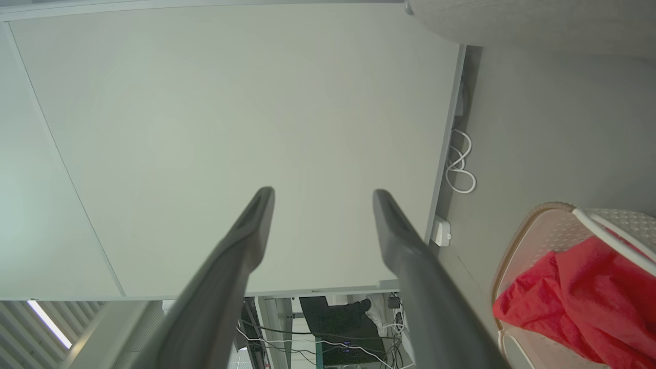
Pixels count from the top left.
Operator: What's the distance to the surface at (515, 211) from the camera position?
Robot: About 0.598 meters
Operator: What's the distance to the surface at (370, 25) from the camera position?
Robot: About 0.619 meters
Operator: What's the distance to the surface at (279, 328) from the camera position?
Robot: About 1.284 meters
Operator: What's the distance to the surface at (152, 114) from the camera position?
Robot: About 0.667 meters
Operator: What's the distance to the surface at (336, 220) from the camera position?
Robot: About 0.868 meters
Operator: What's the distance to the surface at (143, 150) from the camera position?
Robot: About 0.708 meters
